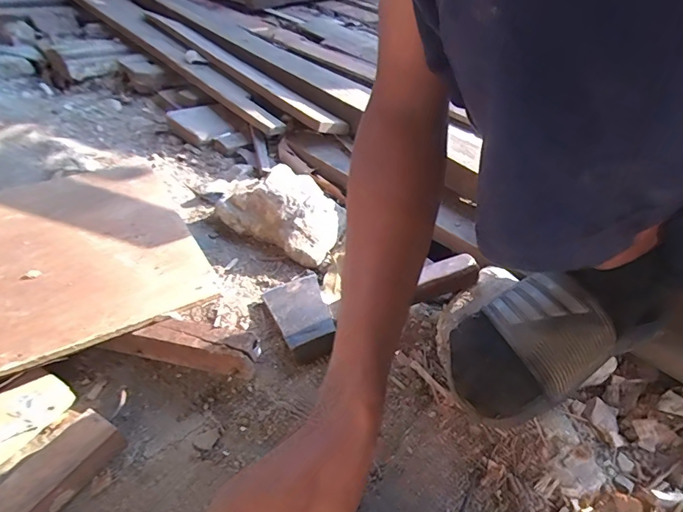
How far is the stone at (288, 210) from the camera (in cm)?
60.7
